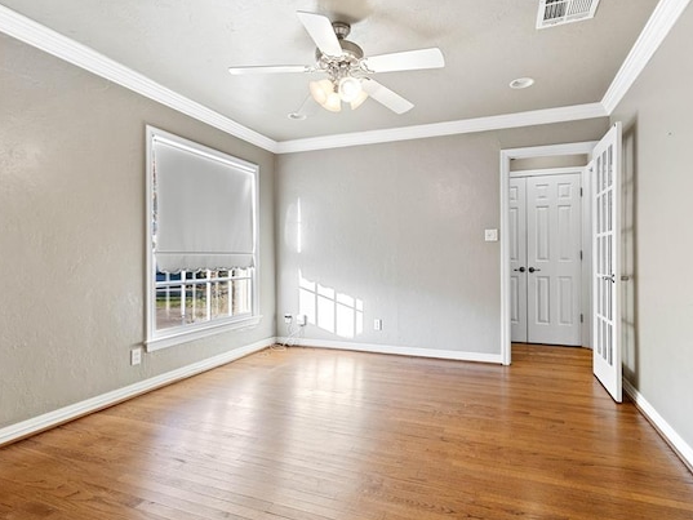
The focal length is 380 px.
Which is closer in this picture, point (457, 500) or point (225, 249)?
point (457, 500)

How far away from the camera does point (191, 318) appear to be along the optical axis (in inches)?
151

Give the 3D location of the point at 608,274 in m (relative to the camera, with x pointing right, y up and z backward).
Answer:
(2.16, -0.12, -3.03)

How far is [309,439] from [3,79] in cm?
279

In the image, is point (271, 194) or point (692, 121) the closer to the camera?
point (692, 121)

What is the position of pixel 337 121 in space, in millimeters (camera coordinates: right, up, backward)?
(-87, 1454, -4040)

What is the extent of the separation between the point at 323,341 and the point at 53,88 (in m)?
3.37

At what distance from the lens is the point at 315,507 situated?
168 centimetres

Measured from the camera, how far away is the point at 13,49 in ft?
7.89

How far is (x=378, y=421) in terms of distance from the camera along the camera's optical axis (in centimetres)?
256

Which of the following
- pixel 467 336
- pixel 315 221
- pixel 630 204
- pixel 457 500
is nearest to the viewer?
pixel 457 500

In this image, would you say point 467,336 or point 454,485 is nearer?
point 454,485

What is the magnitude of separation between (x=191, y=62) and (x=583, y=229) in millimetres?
4506

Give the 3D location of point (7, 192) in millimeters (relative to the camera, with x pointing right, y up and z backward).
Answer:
(-2000, 396, -2371)

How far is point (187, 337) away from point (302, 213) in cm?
198

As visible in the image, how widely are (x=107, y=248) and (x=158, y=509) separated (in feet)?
6.37

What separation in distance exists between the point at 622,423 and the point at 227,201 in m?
3.91

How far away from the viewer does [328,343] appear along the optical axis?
4639 millimetres

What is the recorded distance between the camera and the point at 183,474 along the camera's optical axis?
6.52ft

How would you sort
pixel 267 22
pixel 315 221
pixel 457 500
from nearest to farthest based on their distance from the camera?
pixel 457 500 < pixel 267 22 < pixel 315 221

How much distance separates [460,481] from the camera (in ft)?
6.00

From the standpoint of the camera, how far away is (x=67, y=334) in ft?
8.77

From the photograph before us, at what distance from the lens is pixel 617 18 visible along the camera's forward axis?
217cm
